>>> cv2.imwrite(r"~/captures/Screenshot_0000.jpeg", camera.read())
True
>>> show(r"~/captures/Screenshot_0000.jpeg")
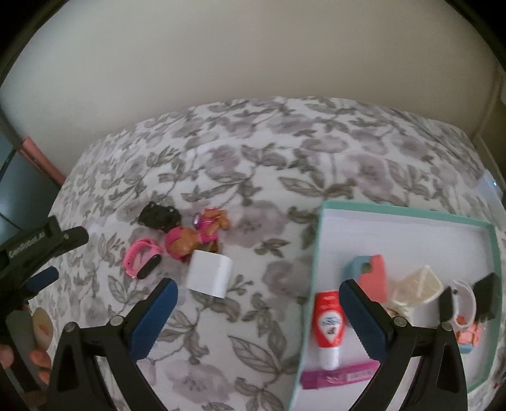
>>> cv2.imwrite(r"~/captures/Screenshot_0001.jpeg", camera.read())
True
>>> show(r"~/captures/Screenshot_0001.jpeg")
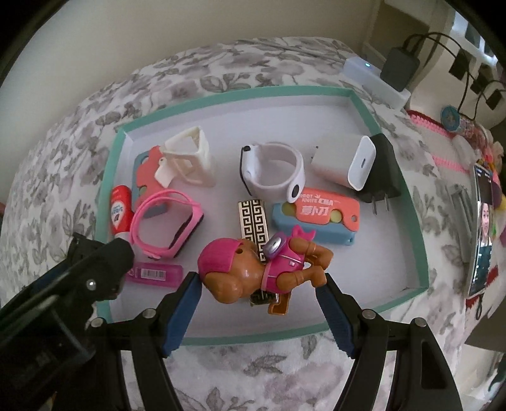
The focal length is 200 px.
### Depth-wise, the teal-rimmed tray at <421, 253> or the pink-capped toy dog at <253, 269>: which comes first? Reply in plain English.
In the comparison between the teal-rimmed tray at <421, 253> and the pink-capped toy dog at <253, 269>, the closer to the camera is the pink-capped toy dog.

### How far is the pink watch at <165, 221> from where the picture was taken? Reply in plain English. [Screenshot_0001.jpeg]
The range from the camera to the pink watch at <165, 221> is 171 millimeters.

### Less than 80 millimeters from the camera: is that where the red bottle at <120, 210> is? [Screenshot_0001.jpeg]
no

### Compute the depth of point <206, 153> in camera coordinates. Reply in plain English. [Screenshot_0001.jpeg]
From the look of it, point <206, 153> is 144 millimeters from the camera.

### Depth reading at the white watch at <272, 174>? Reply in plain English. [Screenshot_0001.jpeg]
The depth of the white watch at <272, 174> is 178 millimeters.

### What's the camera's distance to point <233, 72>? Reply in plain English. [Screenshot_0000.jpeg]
Looking through the camera, point <233, 72> is about 339 millimeters away.

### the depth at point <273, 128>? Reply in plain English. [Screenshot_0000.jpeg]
The depth of point <273, 128> is 298 millimeters.

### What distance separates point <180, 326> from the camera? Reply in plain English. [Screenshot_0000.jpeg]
In camera coordinates, point <180, 326> has a depth of 188 millimeters.

